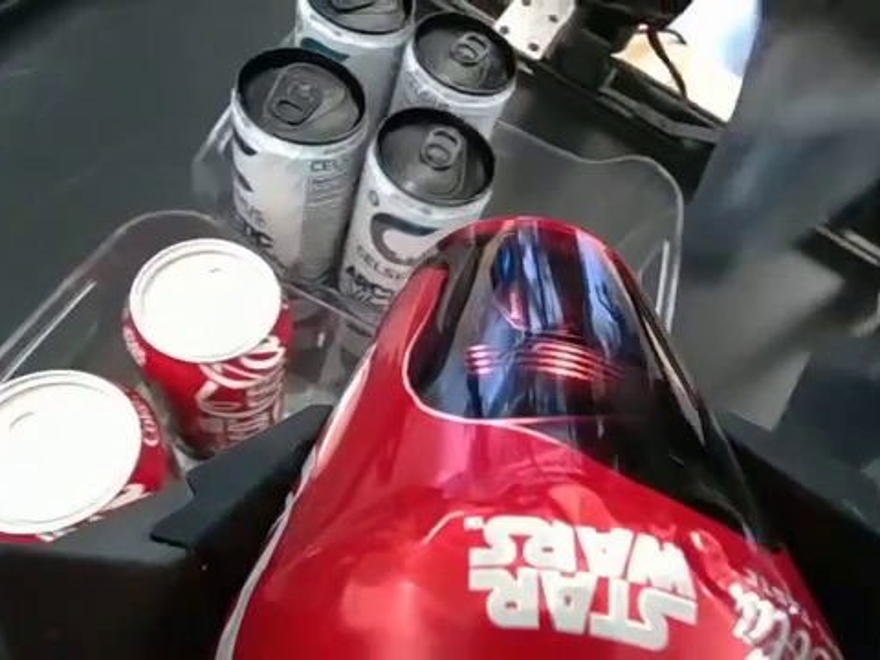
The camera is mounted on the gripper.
- Given that the silver-grey can at [459, 65] won't move, must the silver-white can at [296, 107] go left or right to reach it?
= right
- To put the silver-grey can at [459, 65] where the red soda can at [206, 314] is, should it go right or left in the photo?
= left
- The direction from the red soda can at [206, 314] to the silver-white can at [296, 107] in the image: down or up?
= up
- robot gripper, avoid the silver-grey can at [459, 65]: which vertical image direction?
= down
